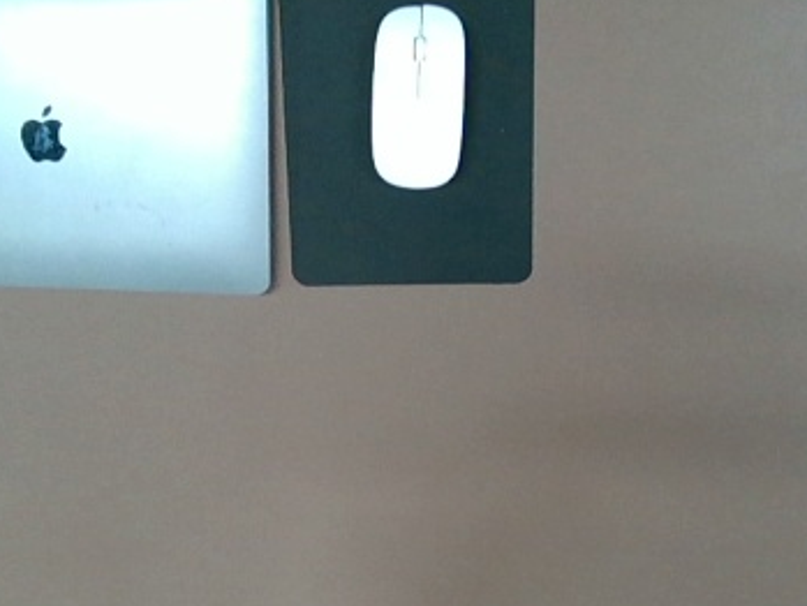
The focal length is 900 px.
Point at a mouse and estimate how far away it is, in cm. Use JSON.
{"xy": [419, 40], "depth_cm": 57.3}
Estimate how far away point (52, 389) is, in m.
0.640
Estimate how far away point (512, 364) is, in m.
0.628
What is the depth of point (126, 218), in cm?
60.3
